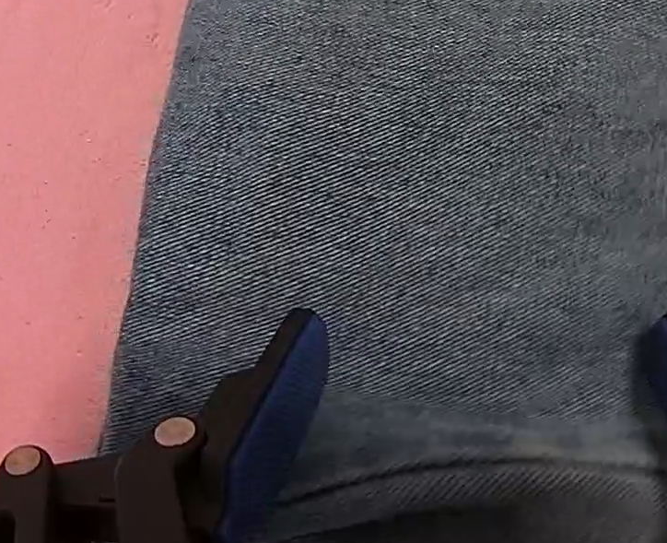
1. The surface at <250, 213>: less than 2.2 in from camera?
Nope
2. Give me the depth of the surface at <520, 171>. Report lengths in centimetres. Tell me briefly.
The estimated depth of the surface at <520, 171> from the camera is 10.7 cm.
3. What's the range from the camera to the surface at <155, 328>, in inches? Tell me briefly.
The surface at <155, 328> appears at a camera distance of 4.5 in.
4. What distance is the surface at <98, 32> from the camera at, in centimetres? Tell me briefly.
From the lens, the surface at <98, 32> is about 14.7 cm away.
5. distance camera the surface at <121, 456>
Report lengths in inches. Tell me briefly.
The depth of the surface at <121, 456> is 3.1 in.
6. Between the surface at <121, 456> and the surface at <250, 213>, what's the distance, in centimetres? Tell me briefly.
The Euclidean distance from the surface at <121, 456> to the surface at <250, 213> measures 5.5 cm.
